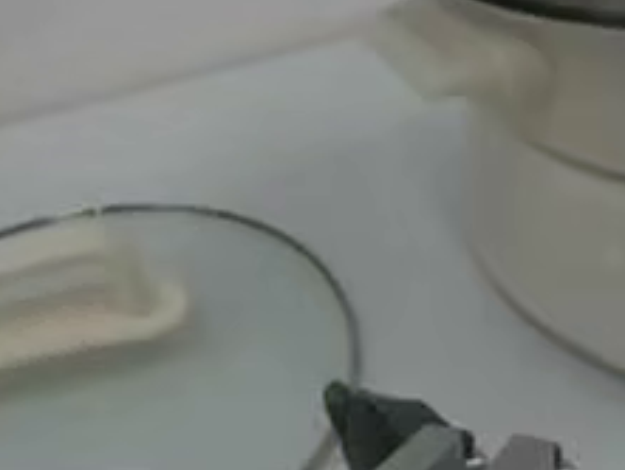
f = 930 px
> is the surface at (179, 83) closer than 100 centimetres to the camera
(A) Yes (B) No
A
> How far back from the surface at (617, 445) is the surface at (199, 35) along the optical axis?
(A) 71.5 centimetres (B) 16.5 centimetres (C) 34.3 centimetres
C
> Is it the surface at (439, 409) or the surface at (298, 278) that's farther from the camera?
(A) the surface at (298, 278) (B) the surface at (439, 409)
A
> Estimate the distance from the camera to the surface at (617, 120).
(A) 53.8 centimetres (B) 18.8 centimetres (C) 91.0 centimetres (D) 31.8 centimetres
D
> Depth to the surface at (91, 411), please.
(A) 40.3 centimetres (B) 27.3 centimetres (C) 59.4 centimetres (D) 18.5 centimetres
A
> Please determine how far apart the surface at (617, 445) and the surface at (298, 278) are.
(A) 10.5 centimetres (B) 16.3 centimetres (C) 25.4 centimetres (D) 6.7 centimetres
B
